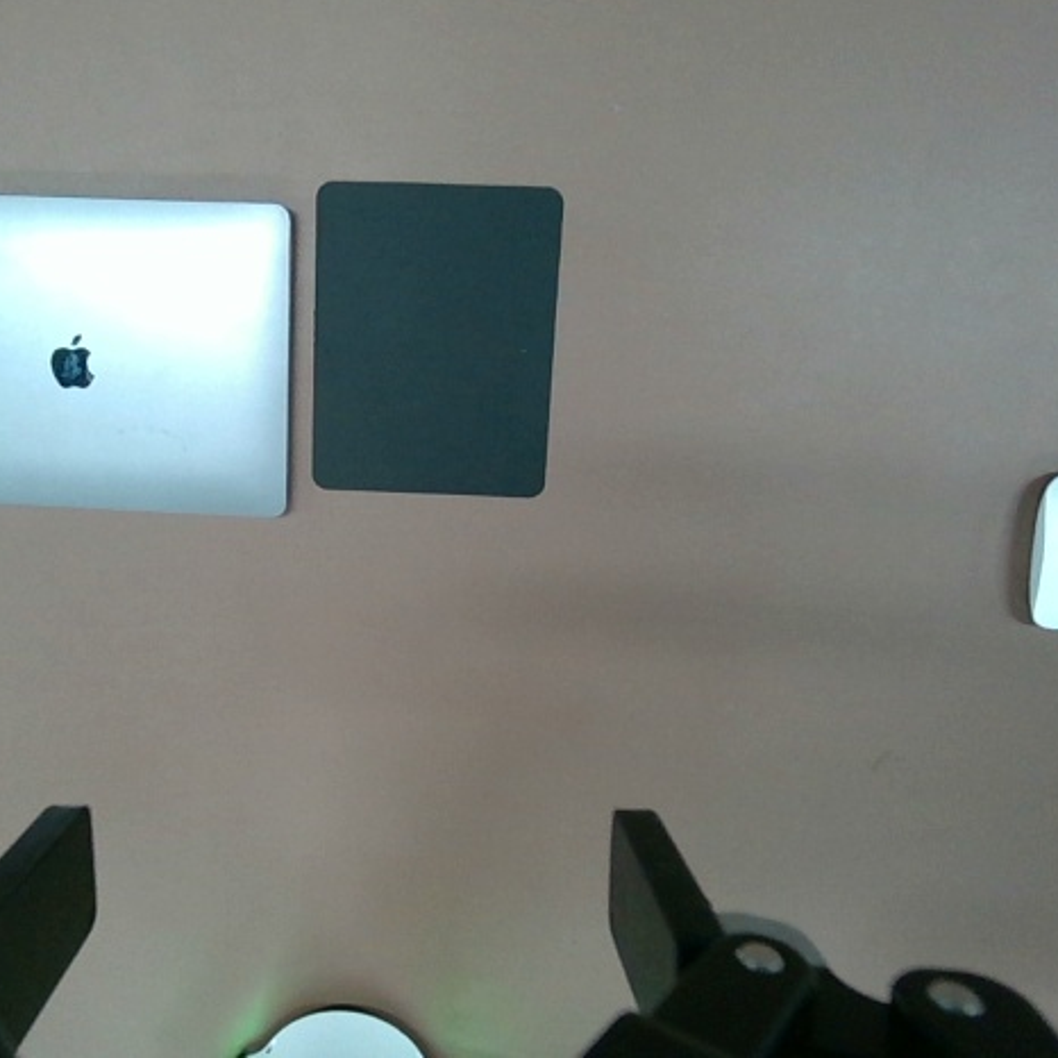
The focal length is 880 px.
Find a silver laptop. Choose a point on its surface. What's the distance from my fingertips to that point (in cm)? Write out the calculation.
Where the fingertips would meet: pixel (351, 855), depth ≈ 16.4 cm
Silver laptop: pixel (69, 353), depth ≈ 60.7 cm
Forward = object depth - fingertip depth = 60.7 - 16.4 = 44.3 cm
Right of the fingertips ≈ -22.3 cm
Down from the fingertips ≈ -18.0 cm
Straight-line distance = √(forward² + right² + down²) = √(44.3² + (-22.3)² + (-18.0)²) = 52.8 cm
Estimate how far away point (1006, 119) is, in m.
0.562
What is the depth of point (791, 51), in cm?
55.7
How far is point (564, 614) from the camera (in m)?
0.642
